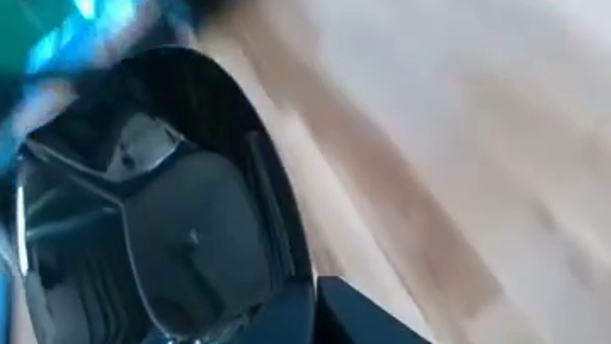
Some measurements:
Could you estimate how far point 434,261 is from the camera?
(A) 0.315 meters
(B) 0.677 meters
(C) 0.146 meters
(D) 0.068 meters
(A) 0.315 meters
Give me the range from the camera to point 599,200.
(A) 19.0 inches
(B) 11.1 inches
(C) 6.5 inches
(B) 11.1 inches
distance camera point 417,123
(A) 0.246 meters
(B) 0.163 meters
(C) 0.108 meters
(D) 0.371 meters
(D) 0.371 meters
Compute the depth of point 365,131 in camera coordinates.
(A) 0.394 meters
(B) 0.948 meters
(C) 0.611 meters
(A) 0.394 meters
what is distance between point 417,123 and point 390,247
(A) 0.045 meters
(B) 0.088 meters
(B) 0.088 meters
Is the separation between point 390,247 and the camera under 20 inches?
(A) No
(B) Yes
(B) Yes
